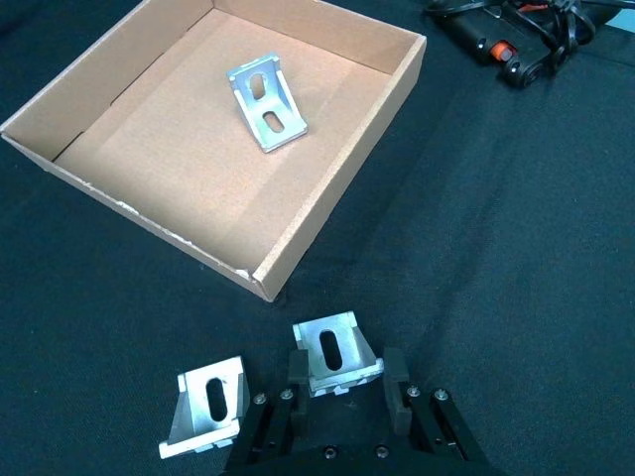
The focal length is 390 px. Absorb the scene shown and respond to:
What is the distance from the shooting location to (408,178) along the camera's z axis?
263mm

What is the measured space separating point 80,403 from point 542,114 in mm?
350

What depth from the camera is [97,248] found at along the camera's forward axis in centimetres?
25.1

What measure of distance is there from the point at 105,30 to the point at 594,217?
1.348 feet

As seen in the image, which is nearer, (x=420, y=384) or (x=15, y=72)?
(x=420, y=384)

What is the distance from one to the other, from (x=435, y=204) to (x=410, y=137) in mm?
56

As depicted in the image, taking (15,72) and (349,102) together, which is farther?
(15,72)

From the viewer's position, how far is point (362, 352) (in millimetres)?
187

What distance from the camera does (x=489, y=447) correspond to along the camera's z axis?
195 millimetres

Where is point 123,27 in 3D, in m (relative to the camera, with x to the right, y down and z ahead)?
(-0.140, -0.153, 0.280)

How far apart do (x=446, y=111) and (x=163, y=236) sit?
0.215 meters

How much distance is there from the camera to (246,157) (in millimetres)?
273

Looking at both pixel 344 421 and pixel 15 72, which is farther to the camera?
pixel 15 72

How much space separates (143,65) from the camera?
0.308 m

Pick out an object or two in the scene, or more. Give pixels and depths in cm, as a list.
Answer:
- angle iron (331, 345): 21.7 cm

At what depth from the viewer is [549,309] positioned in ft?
0.730

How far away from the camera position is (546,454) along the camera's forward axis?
0.193 meters

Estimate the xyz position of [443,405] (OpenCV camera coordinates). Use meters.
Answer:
(0.044, 0.058, 0.135)
